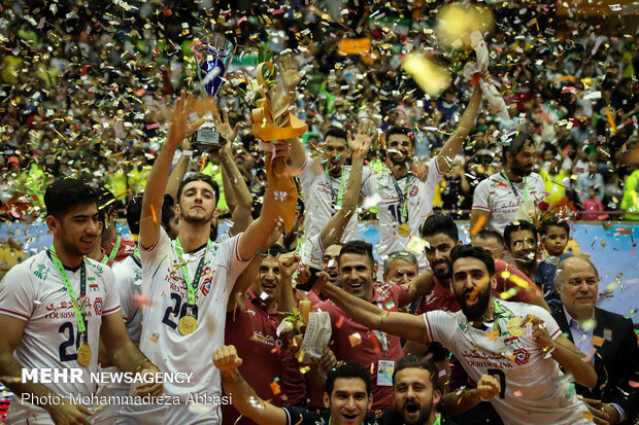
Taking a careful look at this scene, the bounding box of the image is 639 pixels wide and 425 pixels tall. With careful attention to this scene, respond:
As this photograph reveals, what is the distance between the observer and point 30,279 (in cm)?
389

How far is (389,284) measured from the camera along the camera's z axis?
5539mm

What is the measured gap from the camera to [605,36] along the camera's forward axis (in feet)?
37.7

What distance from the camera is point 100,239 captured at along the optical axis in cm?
559

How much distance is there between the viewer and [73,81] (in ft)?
34.5

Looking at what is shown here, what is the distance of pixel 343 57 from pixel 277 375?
24.4ft

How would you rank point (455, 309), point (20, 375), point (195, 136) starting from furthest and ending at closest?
point (195, 136) > point (455, 309) > point (20, 375)

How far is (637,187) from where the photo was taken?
966cm

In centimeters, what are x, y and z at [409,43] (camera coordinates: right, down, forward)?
(135, -254, 1109)

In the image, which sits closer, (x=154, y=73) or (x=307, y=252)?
(x=307, y=252)

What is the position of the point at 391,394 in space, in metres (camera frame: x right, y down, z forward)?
(0.47, 1.19, 4.81)

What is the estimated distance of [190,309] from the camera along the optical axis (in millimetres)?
4184

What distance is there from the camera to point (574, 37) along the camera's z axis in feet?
37.5

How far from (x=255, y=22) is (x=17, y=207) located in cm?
513

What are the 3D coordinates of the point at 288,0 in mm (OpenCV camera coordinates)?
(-496, -3351, 11656)

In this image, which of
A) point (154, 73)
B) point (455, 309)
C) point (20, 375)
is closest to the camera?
point (20, 375)

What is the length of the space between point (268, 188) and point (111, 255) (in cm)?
213

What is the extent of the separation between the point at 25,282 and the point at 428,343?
2544 millimetres

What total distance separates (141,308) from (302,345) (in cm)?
104

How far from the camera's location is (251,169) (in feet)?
31.7

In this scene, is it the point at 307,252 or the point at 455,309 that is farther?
the point at 307,252

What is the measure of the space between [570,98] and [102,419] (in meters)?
8.64

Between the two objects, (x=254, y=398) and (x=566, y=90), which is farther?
(x=566, y=90)
